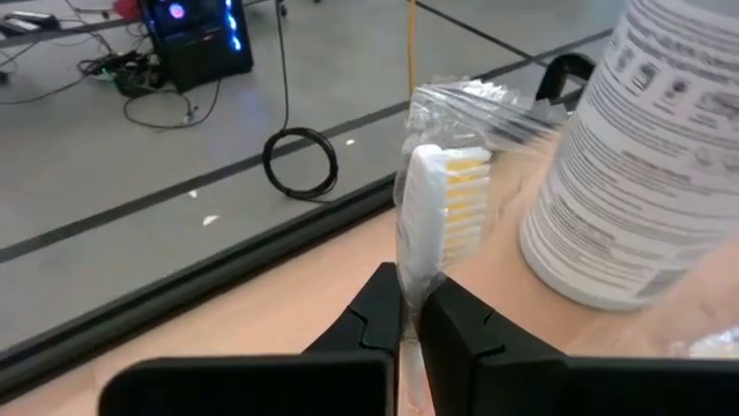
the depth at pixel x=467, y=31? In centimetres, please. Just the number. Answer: 272.8
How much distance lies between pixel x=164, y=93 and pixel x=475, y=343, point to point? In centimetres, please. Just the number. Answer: 239.1
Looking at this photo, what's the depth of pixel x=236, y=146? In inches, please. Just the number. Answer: 68.4
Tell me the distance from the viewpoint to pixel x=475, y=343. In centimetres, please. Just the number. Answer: 6.2
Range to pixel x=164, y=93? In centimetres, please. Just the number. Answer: 204.2
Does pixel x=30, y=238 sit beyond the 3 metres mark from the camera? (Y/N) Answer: N
